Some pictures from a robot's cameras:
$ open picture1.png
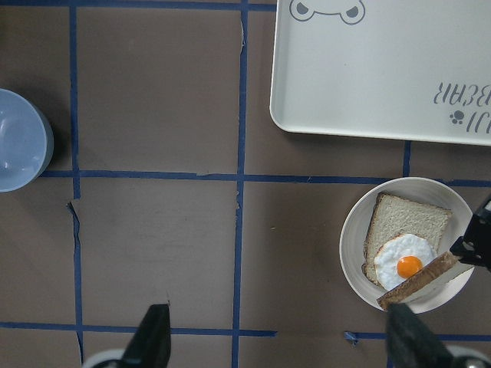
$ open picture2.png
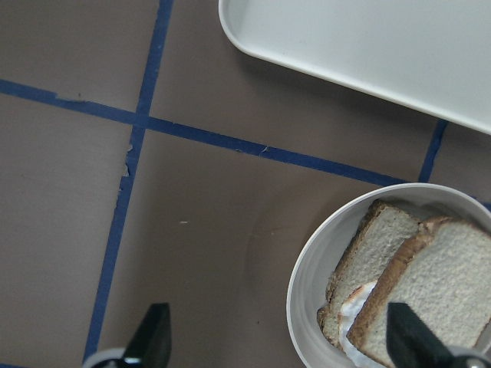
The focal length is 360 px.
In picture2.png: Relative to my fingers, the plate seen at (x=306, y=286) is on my right.
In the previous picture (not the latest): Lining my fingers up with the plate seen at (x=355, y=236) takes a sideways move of 14.2cm right.
